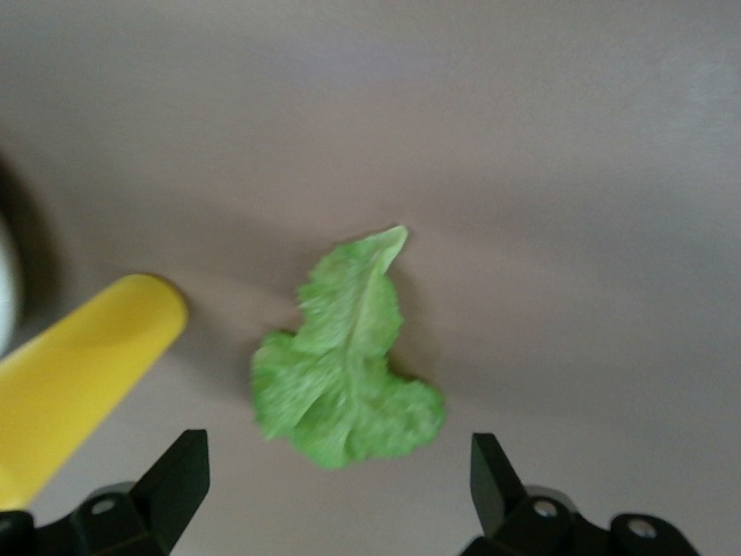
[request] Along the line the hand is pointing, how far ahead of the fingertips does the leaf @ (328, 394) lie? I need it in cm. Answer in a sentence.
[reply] The forward offset of the leaf from the gripper's fingertips along the gripper's pointing direction is 10.9 centimetres.
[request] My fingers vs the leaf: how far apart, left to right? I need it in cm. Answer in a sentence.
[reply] Compared with the fingertips, the leaf sits off to the side by 1.6 centimetres left.
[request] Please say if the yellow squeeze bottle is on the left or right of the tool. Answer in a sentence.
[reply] In the photo, the yellow squeeze bottle is found to the left of the gripper.
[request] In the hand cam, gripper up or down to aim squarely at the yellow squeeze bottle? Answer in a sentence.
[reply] Seen from the hand camera, aiming at the yellow squeeze bottle calls for a shift up.
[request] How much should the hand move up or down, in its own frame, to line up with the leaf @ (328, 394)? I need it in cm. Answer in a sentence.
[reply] The gripper's vertical error to the leaf @ (328, 394), expressed in its own frame, is 2.3 centimetres down.
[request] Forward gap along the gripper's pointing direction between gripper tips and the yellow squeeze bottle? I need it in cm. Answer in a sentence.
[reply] The approach depth from the fingertips to the yellow squeeze bottle is about 2.7 centimetres.
